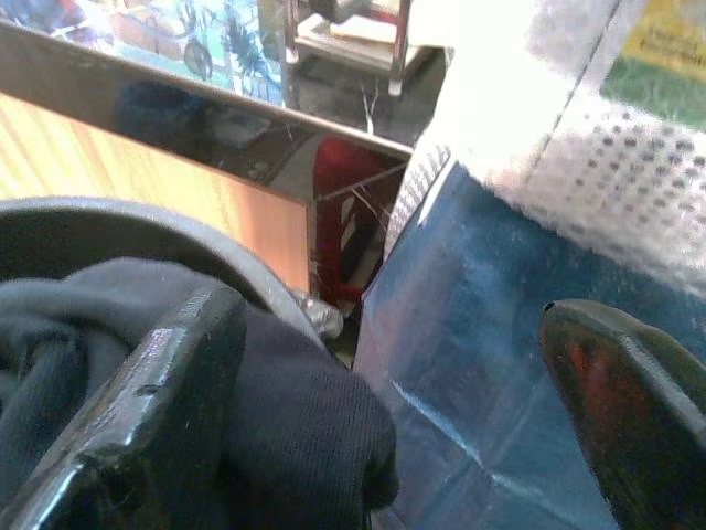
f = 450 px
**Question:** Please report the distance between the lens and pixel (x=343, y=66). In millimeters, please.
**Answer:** Its depth is about 418 mm.

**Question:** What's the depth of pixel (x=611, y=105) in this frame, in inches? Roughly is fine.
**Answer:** Approximately 7 in.

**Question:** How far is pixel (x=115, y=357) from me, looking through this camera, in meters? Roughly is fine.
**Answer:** 0.12 m from the camera.

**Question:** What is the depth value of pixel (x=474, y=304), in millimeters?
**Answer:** 314 mm from the camera.

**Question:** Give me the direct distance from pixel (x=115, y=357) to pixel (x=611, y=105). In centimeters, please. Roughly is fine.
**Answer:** Somewhere around 19 cm.

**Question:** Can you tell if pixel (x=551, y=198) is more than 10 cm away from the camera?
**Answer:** yes

